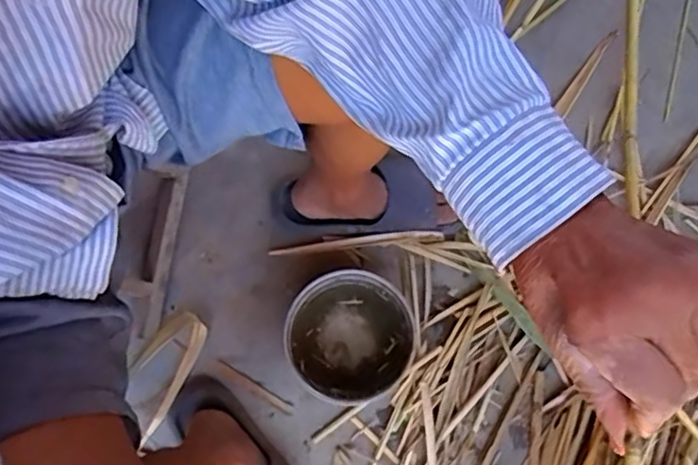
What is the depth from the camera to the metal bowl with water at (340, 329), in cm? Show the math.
Opposite edges: (348, 269), (348, 406)
True span parallel to the image plane ≈ 17.5 cm
Span in pixels = 406 - 269 = 137 px
Focal length ≈ 600 px
Distance from the camera = focal length × true span / span in pixels = 600 × 17.5 / 137 = 76.6 cm
